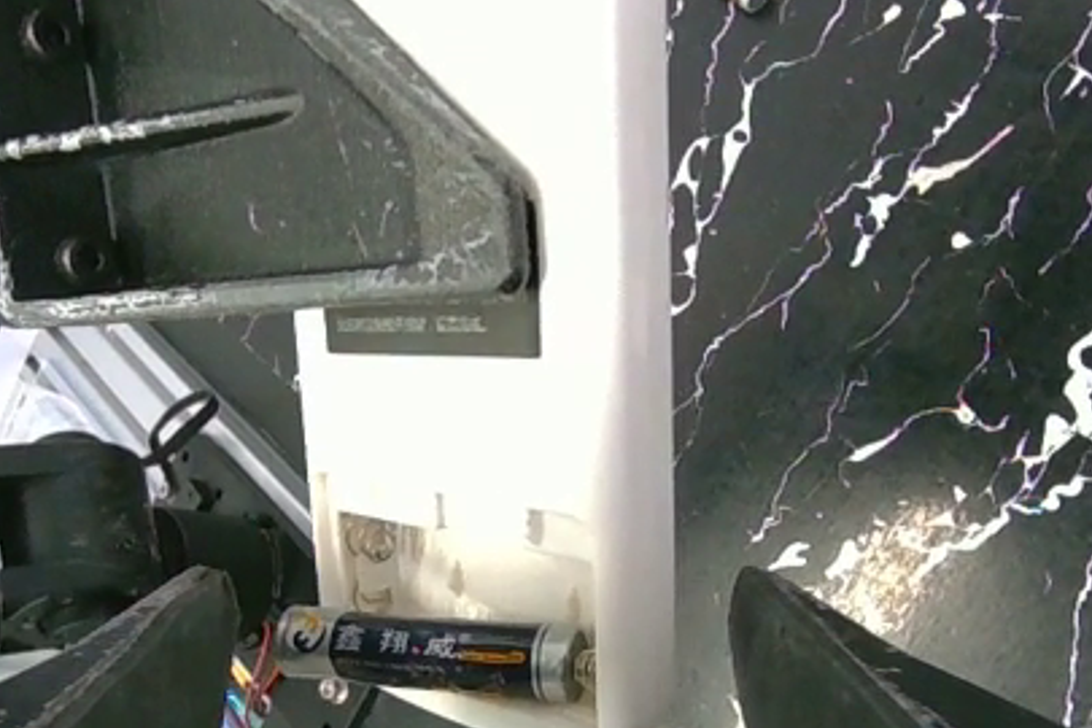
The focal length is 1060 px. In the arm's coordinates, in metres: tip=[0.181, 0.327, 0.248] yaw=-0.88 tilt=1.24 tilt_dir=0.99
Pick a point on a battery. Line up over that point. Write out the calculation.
Battery: at (502, 659)
Going straight down, the gripper lands at: (486, 599)
Gap right in the picture ≈ 0.014 m
Gap up in the picture ≈ -0.009 m
Picture right, in the arm's axes = (cos(yaw), sin(yaw)) = (cos(-0.88), sin(-0.88)) = (0.637, -0.771)
Picture up, in the arm's axes = (-sin(yaw), cos(yaw)) = (0.771, 0.637)
Move = gap right * picture right + gap up * picture up = 0.014 * (0.637, -0.771) + (-0.009) * (0.771, 0.637) = (0.002, -0.017) m
Target = tip + move = (0.181, 0.327) + (0.002, -0.017) = (0.183, 0.310) m
Length of the move = sqrt(0.002^2 + (-0.017)^2) = 0.017 m
Lined up before moving (within 0.02 m)? 0.017 < 0.02, so yes
